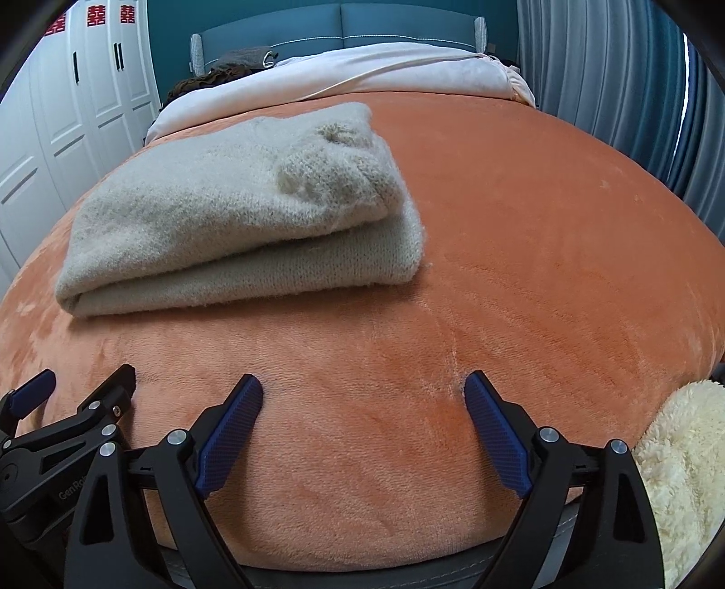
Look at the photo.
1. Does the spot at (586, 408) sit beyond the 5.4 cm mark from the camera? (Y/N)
Y
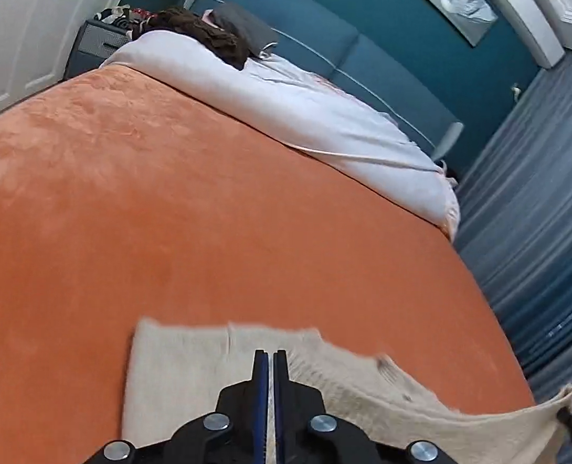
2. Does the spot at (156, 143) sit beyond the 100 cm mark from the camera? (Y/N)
N
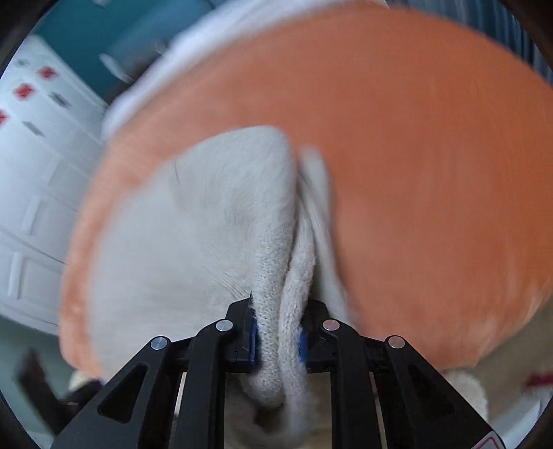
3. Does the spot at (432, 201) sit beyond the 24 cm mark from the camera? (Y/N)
N
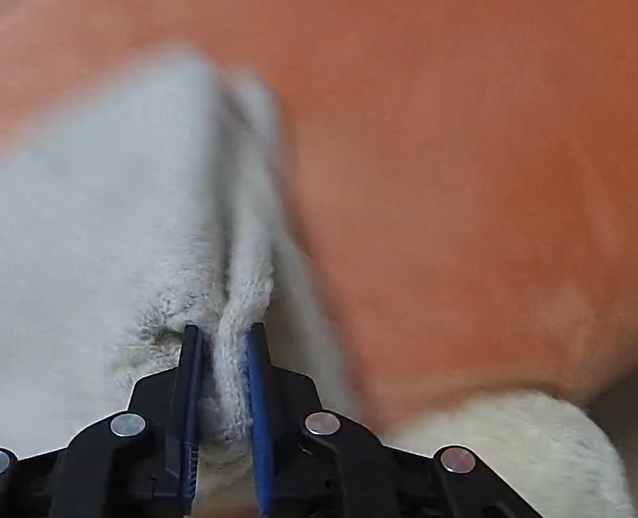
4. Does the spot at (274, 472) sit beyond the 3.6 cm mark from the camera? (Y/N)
Y
